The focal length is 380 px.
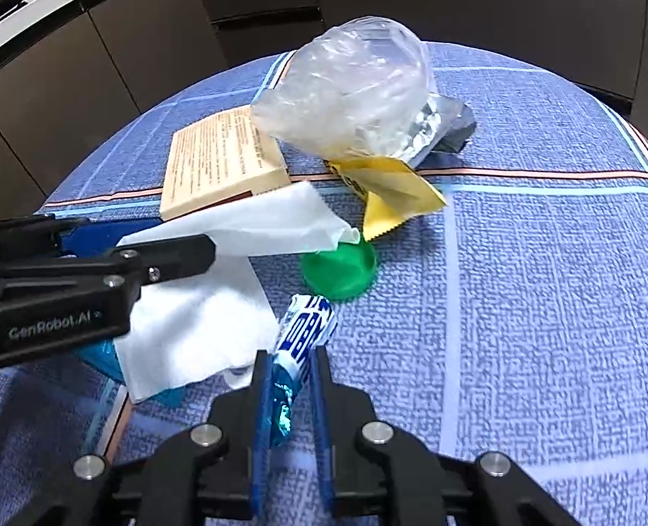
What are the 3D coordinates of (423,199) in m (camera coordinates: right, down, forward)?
(0.046, -0.029, 0.171)

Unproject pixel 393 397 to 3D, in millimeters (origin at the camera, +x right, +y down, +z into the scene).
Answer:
(28, 54, 146)

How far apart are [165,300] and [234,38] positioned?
3.197 feet

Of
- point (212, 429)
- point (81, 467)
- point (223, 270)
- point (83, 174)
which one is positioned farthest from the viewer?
point (83, 174)

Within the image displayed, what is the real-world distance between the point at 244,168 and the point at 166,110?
245mm

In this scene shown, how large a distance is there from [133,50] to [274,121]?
80.9cm

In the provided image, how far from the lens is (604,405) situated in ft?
0.384

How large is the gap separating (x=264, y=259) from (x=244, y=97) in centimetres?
22.1

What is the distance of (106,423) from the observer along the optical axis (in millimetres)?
158

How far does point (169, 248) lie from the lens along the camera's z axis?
0.151 m

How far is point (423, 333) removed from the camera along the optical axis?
16.1 cm

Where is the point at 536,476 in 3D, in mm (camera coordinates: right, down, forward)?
(80, 78, 110)

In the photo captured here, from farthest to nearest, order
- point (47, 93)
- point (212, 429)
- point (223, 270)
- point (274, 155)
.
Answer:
point (47, 93) > point (274, 155) > point (223, 270) > point (212, 429)

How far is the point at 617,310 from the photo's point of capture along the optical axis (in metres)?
0.140

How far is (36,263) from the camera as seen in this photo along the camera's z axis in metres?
0.104

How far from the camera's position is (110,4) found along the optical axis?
24.49 inches

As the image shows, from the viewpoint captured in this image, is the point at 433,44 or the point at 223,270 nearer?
the point at 223,270

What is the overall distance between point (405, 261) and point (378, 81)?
87 millimetres

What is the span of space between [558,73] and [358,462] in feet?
2.543

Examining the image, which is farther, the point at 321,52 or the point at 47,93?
the point at 47,93

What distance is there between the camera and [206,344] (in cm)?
16.6

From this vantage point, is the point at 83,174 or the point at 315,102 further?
the point at 83,174

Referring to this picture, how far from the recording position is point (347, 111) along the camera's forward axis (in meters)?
0.167
